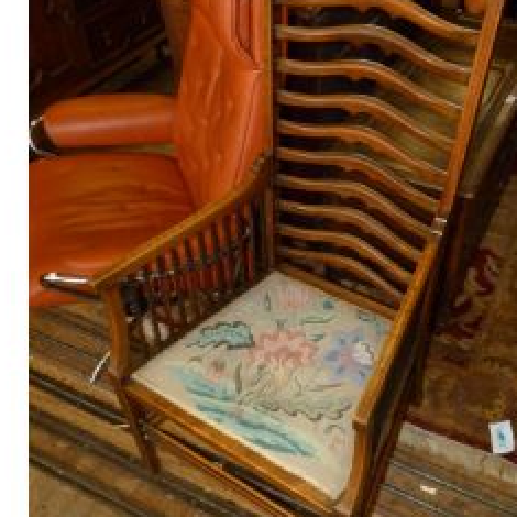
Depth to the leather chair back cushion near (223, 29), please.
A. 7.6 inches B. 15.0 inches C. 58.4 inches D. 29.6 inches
C
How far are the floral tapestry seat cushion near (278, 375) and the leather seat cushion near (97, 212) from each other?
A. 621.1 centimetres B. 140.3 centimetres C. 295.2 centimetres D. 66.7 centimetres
D
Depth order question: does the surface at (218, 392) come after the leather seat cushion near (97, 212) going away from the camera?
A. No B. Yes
A
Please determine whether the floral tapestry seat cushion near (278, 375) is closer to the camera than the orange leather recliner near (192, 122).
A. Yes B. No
A
